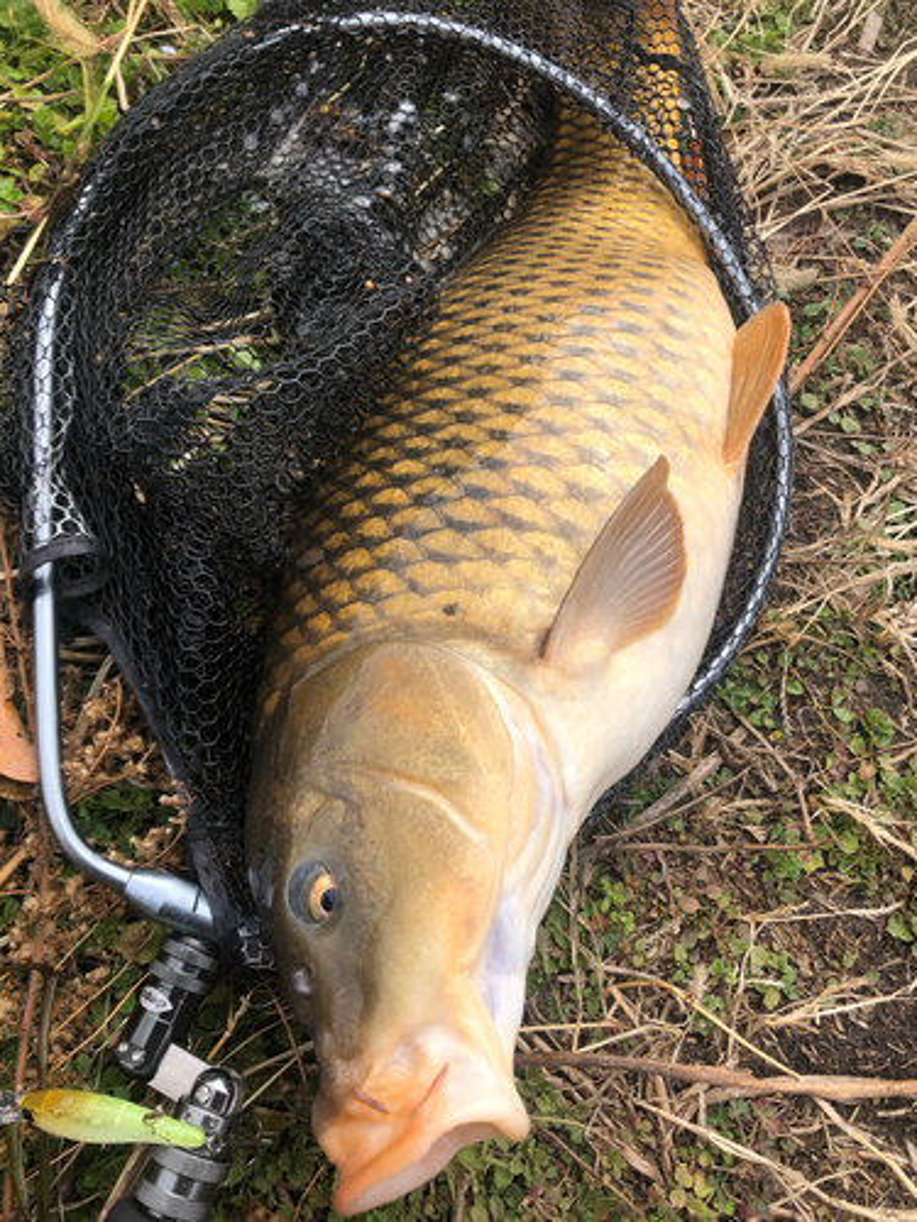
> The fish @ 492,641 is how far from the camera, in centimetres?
48.5 centimetres
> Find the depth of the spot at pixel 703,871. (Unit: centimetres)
69.0 centimetres
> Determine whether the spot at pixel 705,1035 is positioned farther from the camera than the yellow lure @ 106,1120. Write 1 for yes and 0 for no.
1
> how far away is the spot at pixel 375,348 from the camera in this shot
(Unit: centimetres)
54.1 centimetres
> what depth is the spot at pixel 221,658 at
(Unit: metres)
0.535 metres
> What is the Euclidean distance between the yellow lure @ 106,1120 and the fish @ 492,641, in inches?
9.3 inches
